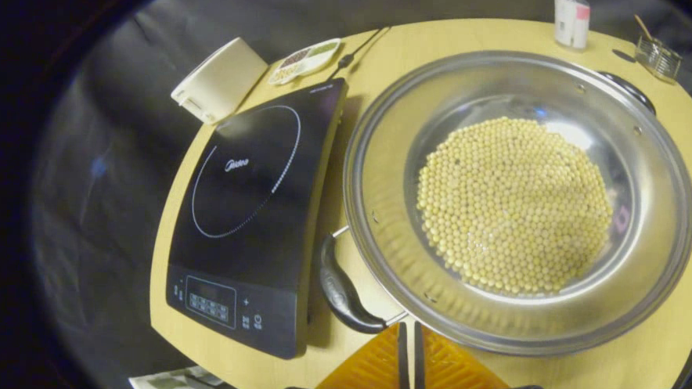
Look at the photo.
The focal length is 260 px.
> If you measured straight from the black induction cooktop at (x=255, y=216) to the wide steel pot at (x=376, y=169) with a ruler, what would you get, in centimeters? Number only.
13.8
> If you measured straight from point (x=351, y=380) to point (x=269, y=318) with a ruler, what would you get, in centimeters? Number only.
14.9
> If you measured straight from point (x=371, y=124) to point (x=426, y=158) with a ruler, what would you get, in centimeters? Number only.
7.0
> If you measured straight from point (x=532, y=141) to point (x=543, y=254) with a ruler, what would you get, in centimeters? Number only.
13.0
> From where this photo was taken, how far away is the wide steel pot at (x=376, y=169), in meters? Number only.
0.208
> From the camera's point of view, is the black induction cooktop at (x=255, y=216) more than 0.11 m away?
yep
